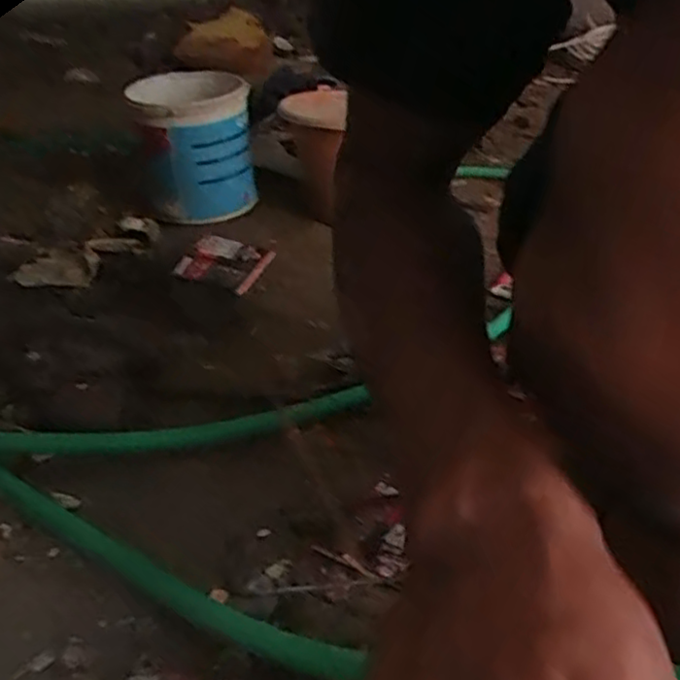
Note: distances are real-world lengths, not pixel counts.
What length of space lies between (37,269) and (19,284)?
0.147 feet

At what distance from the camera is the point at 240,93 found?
1.037 meters

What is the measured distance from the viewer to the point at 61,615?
1.549 ft

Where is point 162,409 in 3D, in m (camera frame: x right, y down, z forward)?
(-0.181, 0.071, 0.710)

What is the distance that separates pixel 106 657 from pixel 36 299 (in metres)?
0.575

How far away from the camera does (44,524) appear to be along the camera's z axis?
1.777 ft

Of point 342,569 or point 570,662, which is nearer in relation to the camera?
point 570,662

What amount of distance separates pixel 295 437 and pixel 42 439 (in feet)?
0.723

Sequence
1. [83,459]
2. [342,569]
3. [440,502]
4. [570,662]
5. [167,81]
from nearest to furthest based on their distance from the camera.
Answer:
[570,662], [440,502], [342,569], [83,459], [167,81]

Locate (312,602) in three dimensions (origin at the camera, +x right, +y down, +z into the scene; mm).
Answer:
(-20, 185, 492)

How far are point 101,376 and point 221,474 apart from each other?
0.574ft

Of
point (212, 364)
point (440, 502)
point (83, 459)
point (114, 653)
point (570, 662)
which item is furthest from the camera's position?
point (212, 364)

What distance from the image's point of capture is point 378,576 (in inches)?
20.48

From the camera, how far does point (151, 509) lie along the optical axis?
1.874 ft

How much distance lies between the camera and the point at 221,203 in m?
1.063

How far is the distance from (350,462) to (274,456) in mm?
72

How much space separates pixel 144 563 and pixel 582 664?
1.383 feet

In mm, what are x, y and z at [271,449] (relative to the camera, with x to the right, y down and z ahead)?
(-63, 100, 641)

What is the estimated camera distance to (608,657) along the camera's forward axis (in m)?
0.171

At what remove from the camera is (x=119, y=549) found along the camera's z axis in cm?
53.3

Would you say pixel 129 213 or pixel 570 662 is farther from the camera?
pixel 129 213

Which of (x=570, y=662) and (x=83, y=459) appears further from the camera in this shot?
(x=83, y=459)

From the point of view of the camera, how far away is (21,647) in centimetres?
44.8
